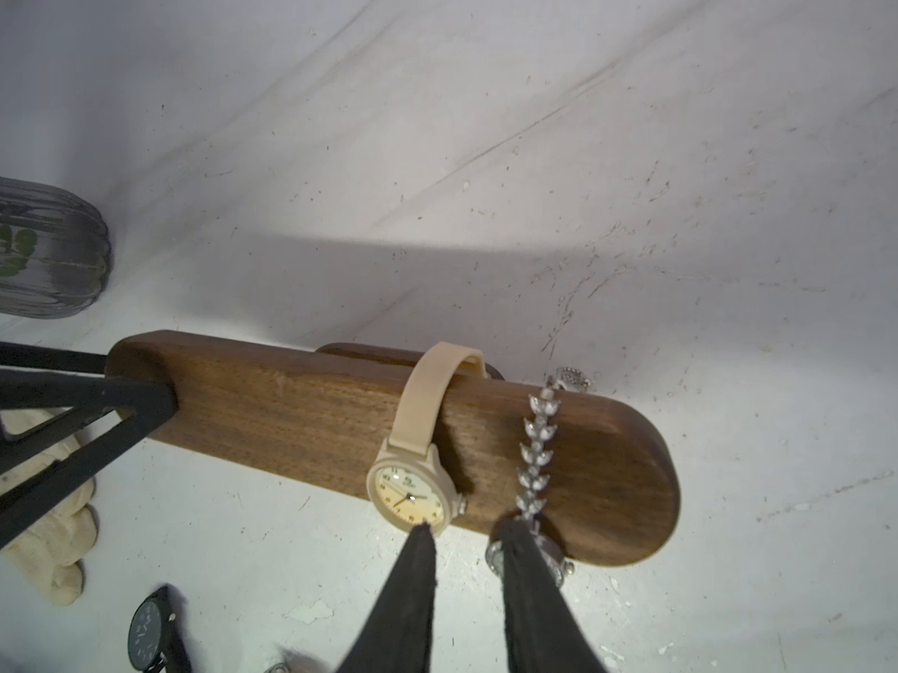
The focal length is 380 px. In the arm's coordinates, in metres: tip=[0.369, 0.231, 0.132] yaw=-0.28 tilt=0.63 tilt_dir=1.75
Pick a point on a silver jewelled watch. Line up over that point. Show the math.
Silver jewelled watch: pixel (536, 460)
Going straight down, the gripper lands at: (495, 501)
Gap right in the image ≈ 0.015 m
Gap up in the image ≈ 0.015 m
Image right, in the arm's axes = (cos(yaw), sin(yaw)) = (cos(-0.28), sin(-0.28)) = (0.961, -0.276)
Image up, in the arm's axes = (-sin(yaw), cos(yaw)) = (0.276, 0.961)
Move = gap right × image right + gap up × image up = 0.015 × (0.961, -0.276) + 0.015 × (0.276, 0.961) = (0.019, 0.010) m
Target = tip + move = (0.369, 0.231) + (0.019, 0.010) = (0.388, 0.241) m
Distance to move = √(0.019² + 0.010²) = 0.021 m
Lined up before the move (within 0.02 m)? 0.021 ≥ 0.02, so no
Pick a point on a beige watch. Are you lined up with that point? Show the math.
Beige watch: pixel (407, 492)
Going straight down, the gripper lands at: (495, 501)
Gap right in the image ≈ -0.029 m
Gap up in the image ≈ 0.001 m
Image right, in the arm's axes = (cos(yaw), sin(yaw)) = (cos(-0.28), sin(-0.28)) = (0.961, -0.276)
Image up, in the arm's axes = (-sin(yaw), cos(yaw)) = (0.276, 0.961)
Move = gap right × image right + gap up × image up = -0.029 × (0.961, -0.276) + 0.001 × (0.276, 0.961) = (-0.028, 0.009) m
Target = tip + move = (0.369, 0.231) + (-0.028, 0.009) = (0.341, 0.240) m
Distance to move = √((-0.028)² + 0.009²) = 0.029 m
Lined up (within 0.02 m)? 0.029 ≥ 0.02, so no
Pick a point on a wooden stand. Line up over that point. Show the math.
Wooden stand: pixel (294, 420)
Going straight down, the gripper lands at: (495, 501)
Gap right in the image ≈ -0.083 m
Gap up in the image ≈ 0.020 m
Image right, in the arm's axes = (cos(yaw), sin(yaw)) = (cos(-0.28), sin(-0.28)) = (0.961, -0.276)
Image up, in the arm's axes = (-sin(yaw), cos(yaw)) = (0.276, 0.961)
Move = gap right × image right + gap up × image up = -0.083 × (0.961, -0.276) + 0.020 × (0.276, 0.961) = (-0.074, 0.042) m
Target = tip + move = (0.369, 0.231) + (-0.074, 0.042) = (0.295, 0.273) m
Distance to move = √((-0.074)² + 0.042²) = 0.085 m
Lined up before the move (within 0.02 m)? 0.085 ≥ 0.02, so no
